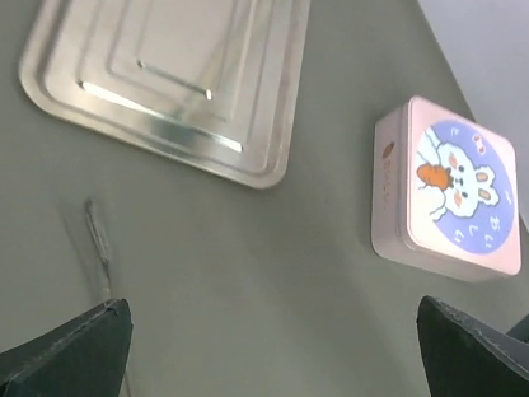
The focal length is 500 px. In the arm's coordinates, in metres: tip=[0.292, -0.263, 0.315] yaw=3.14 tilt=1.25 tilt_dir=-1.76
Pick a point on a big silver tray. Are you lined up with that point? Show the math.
Big silver tray: at (165, 45)
Going straight down, the gripper lands at: (100, 376)
Offset right in the image: about 0.024 m
Offset up in the image: about 0.321 m
Image right, in the arm's axes = (cos(yaw), sin(yaw)) = (cos(3.14), sin(3.14)) = (-1.000, 0.002)
Image up, in the arm's axes = (-sin(yaw), cos(yaw)) = (-0.002, -1.000)
Move = offset right * image right + offset up * image up = 0.024 * (-1.000, 0.002) + 0.321 * (-0.002, -1.000) = (-0.025, -0.321) m
Target = tip + move = (0.292, -0.263) + (-0.025, -0.321) = (0.267, -0.584) m
Length of the move = sqrt((-0.025)^2 + (-0.321)^2) = 0.322 m
Lined up (within 0.02 m)? 0.322 >= 0.02, so no
